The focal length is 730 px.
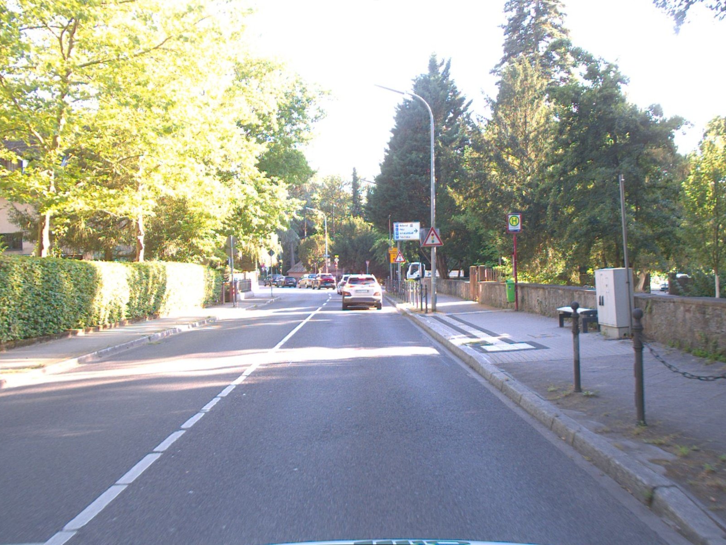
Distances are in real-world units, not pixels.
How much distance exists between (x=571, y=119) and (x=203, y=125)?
38.7 ft

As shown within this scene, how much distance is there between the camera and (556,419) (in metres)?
7.60

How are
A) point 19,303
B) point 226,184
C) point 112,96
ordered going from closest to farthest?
point 19,303 < point 112,96 < point 226,184

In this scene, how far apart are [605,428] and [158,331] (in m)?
17.5

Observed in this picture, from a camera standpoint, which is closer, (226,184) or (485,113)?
(485,113)

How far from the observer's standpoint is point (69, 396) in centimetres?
1049

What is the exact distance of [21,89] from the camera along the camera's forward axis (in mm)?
19259

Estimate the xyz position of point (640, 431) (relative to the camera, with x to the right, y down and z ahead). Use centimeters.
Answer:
(253, 138, 664)

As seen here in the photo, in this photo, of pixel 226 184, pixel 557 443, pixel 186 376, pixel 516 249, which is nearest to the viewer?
pixel 557 443

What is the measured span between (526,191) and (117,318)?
15.3 metres

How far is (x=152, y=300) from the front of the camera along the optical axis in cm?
2661

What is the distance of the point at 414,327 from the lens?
23122 mm

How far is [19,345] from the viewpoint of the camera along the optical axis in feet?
53.5

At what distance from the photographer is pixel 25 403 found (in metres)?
9.94

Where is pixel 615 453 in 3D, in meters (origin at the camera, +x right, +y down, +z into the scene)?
(2.08, 1.43, 6.04)

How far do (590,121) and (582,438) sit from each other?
59.5ft

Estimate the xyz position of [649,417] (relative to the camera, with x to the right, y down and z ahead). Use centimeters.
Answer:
(283, 137, 723)

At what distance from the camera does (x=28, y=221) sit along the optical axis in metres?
37.4

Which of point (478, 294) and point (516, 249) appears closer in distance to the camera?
point (516, 249)

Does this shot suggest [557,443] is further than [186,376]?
No

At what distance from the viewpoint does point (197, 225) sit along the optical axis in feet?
124

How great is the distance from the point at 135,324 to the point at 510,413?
18.9 metres

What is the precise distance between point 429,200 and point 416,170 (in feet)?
12.8
